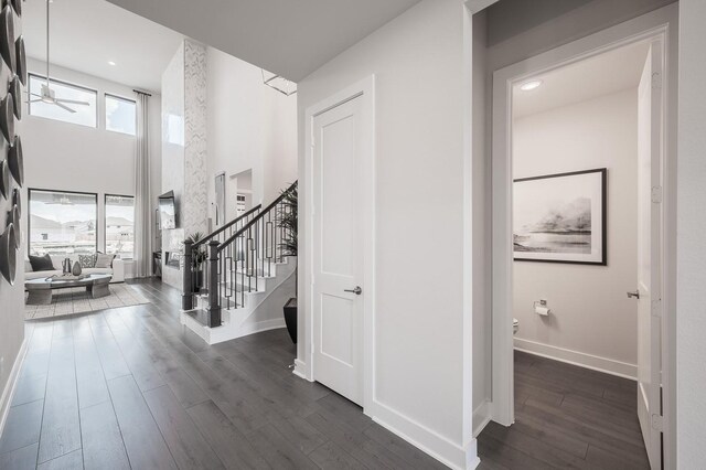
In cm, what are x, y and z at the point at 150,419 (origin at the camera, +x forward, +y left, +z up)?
(204, 143, -131)

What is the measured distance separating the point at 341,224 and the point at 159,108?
10.2 metres

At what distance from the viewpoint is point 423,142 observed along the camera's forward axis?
5.77 ft

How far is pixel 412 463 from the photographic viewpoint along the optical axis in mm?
1640

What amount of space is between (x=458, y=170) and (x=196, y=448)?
2.28m

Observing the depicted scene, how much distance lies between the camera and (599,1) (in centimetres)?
167

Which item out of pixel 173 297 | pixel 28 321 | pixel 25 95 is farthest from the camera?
pixel 25 95

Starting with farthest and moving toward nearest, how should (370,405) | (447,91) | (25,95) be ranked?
(25,95)
(370,405)
(447,91)

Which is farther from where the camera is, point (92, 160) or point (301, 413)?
point (92, 160)

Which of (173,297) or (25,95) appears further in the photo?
(25,95)

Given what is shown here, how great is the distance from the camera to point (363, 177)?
6.87 feet

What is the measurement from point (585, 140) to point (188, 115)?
7.77 meters

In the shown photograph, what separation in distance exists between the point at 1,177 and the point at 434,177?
9.25 ft

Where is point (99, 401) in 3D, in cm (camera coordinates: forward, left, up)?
(228, 201, -132)

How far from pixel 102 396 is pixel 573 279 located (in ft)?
15.0

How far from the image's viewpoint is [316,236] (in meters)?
2.55

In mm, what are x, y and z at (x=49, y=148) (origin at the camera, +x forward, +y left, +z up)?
(7500, 7917, 2256)

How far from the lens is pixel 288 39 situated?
2131 mm

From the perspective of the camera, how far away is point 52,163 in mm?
7531

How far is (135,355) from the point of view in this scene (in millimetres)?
3129

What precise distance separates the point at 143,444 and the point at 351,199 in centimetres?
210

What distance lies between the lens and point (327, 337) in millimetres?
2451

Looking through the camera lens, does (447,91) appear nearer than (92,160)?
Yes
